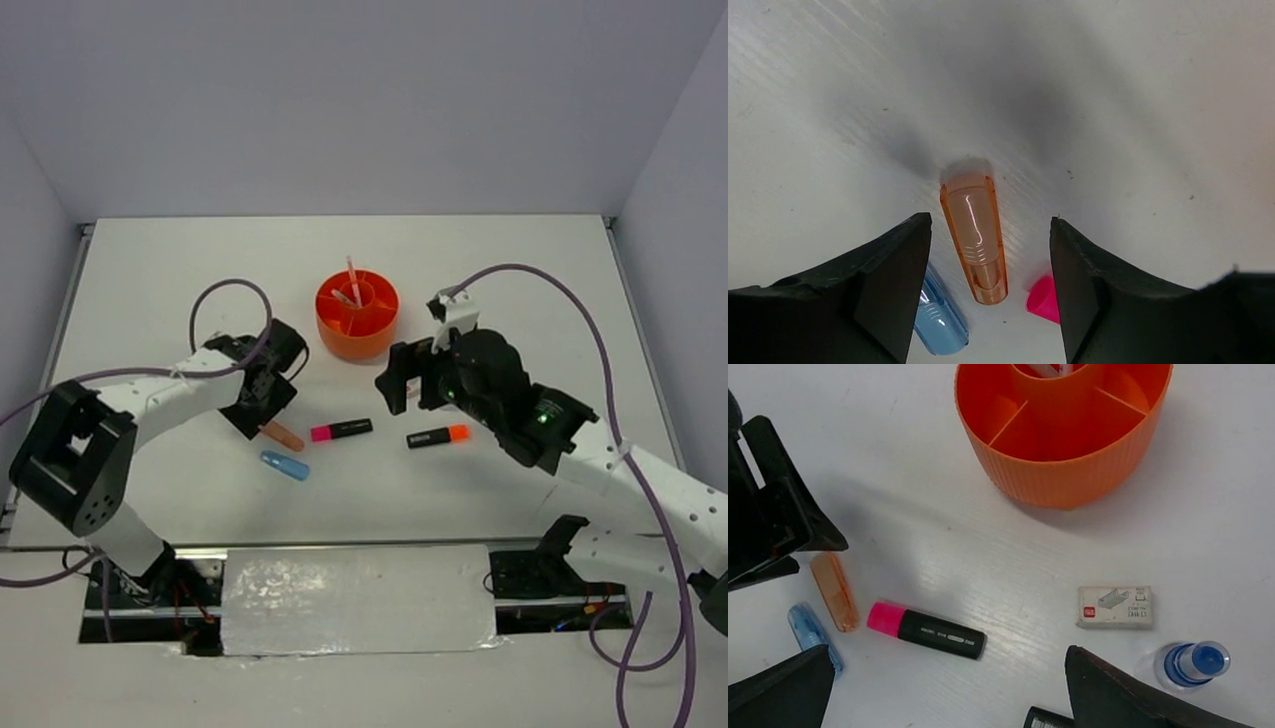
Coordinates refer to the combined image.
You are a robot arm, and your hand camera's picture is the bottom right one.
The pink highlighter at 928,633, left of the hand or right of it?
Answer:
Going by the photo, left.
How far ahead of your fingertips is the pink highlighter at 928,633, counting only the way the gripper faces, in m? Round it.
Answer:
Approximately 0.12 metres.
